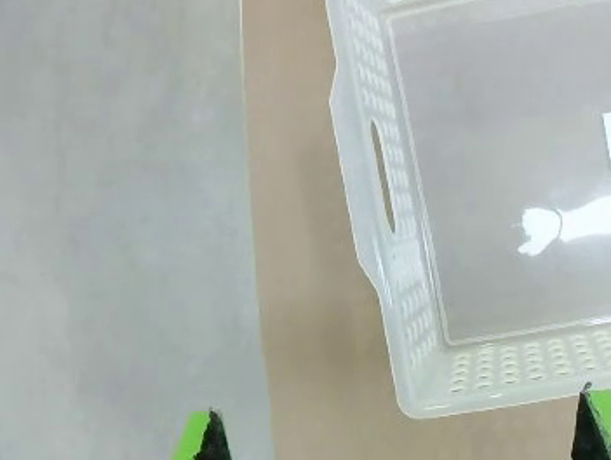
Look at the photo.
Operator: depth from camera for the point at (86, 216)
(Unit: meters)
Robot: Approx. 1.424 m.
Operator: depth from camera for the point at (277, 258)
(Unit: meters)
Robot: Approx. 0.356 m.
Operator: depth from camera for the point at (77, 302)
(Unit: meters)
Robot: Approx. 1.442 m.
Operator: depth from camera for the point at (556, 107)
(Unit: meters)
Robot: Approx. 0.305 m.
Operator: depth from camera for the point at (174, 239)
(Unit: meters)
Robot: Approx. 1.353 m.
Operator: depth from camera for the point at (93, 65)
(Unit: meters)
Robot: Approx. 1.404 m.
